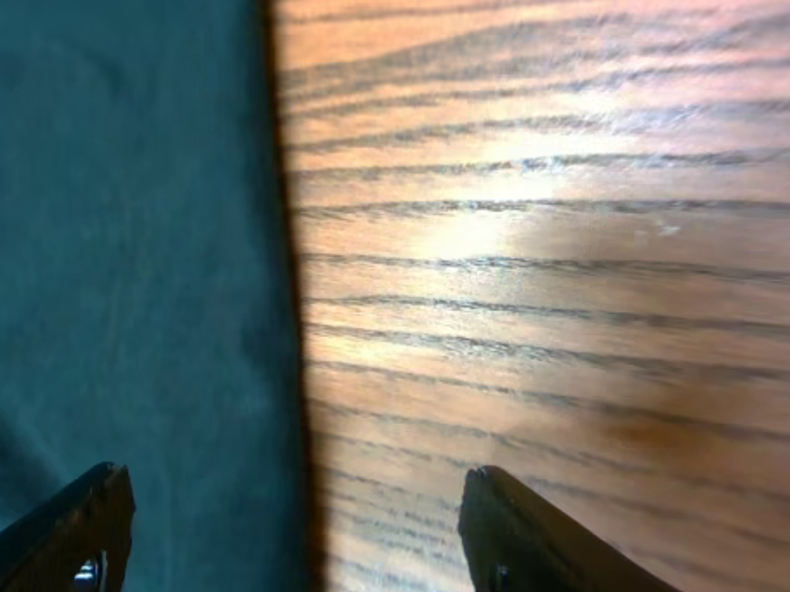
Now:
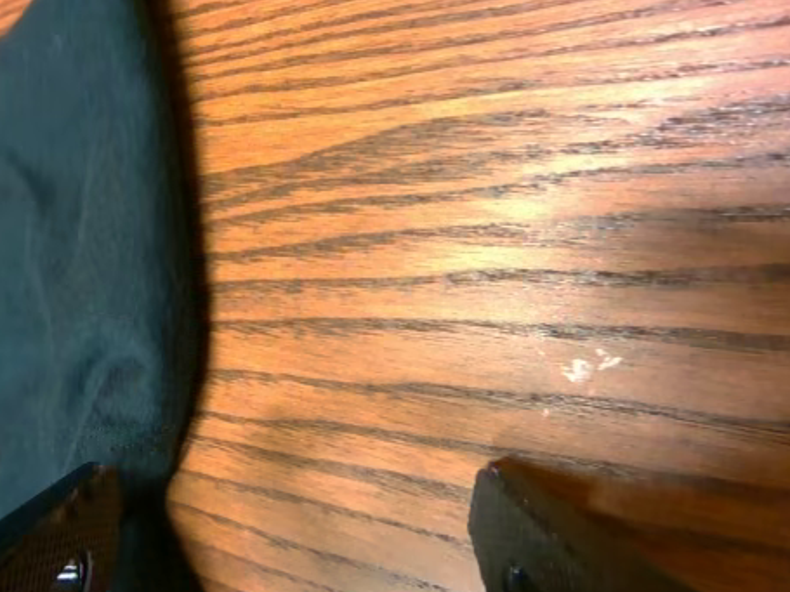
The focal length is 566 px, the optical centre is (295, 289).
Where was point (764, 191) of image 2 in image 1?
out of view
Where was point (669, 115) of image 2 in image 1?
[736, 21]
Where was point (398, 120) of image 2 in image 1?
[486, 23]
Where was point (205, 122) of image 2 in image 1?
[287, 20]
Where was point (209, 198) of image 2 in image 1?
[287, 93]
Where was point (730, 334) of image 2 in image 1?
[771, 204]
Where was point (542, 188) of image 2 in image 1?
[618, 84]
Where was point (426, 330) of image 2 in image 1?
[499, 210]
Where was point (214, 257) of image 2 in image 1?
[290, 149]
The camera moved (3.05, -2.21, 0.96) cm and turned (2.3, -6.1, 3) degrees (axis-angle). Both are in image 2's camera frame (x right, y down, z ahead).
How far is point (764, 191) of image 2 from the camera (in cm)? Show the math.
Match in image 1: out of view, so can't triangulate
Depth: about 7.7 cm
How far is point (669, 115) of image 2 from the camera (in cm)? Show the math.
Match in image 1: (736, 21)
Lens distortion: small
Corrected for the turn = (736, 21) rotated by (-2.3, 6.1, -3) degrees = (816, -1)
Parallax in x = 816 - 669 = 147 px
Pixels from centre = 816 - 295 = 521 px
Depth = (focal length * move right - pixels from centre * move ahead) / parallax = (566 * 3.05 - 521 * 0.96) / 147 = (1726.3 - 500.16) / 147 = 1226.14 / 147 = 8.3 cm
